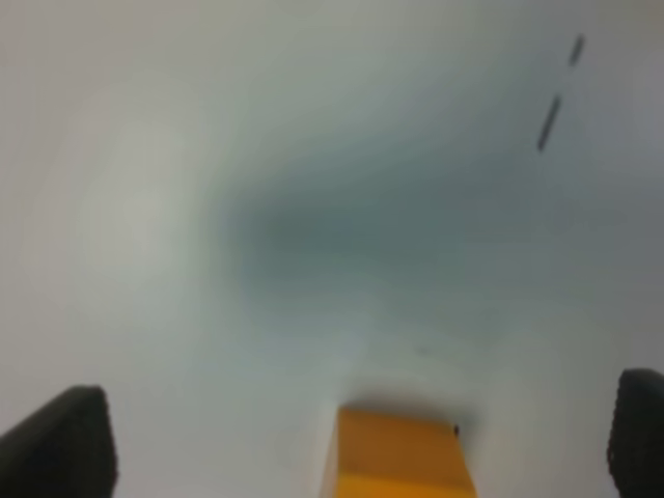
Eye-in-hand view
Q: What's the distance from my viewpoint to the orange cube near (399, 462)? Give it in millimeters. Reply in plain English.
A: The orange cube near (399, 462) sits about 189 mm away.
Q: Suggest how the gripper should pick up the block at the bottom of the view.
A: Centre it between the fingers, then close gently
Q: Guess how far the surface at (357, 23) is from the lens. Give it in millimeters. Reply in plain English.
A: Approximately 174 mm.
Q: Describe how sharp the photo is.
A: Blurry and out of focus
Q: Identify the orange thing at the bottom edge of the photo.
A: It looks like an orange block, partly cut off by the edge of the photo.
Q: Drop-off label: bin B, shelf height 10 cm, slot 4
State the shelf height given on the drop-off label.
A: The shelf height is 10 cm.
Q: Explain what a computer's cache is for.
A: A cache keeps often-used data close at hand so it can be fetched faster.
